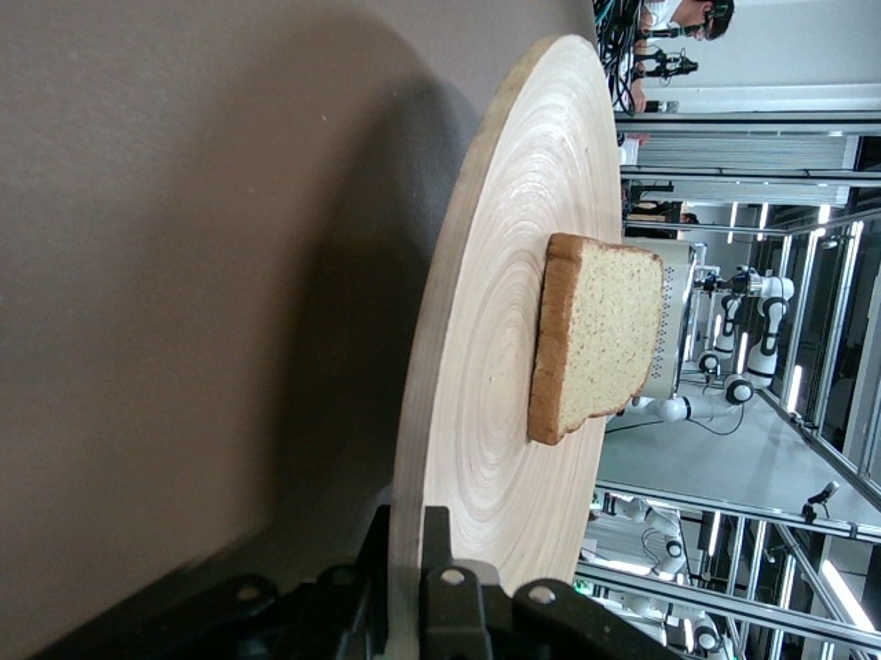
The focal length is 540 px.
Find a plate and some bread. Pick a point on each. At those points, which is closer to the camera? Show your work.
Plate: pixel (510, 274), depth ≈ 21.7 cm
Bread: pixel (600, 338), depth ≈ 27.6 cm
Compare the depths: 21.7 < 27.6
Closer to the camera: plate
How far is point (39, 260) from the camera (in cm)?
8.7
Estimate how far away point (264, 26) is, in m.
0.13
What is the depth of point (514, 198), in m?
0.20
